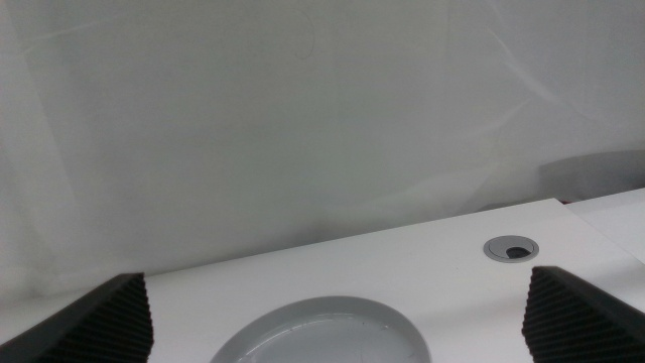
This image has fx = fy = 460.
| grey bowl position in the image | (x=323, y=321) |
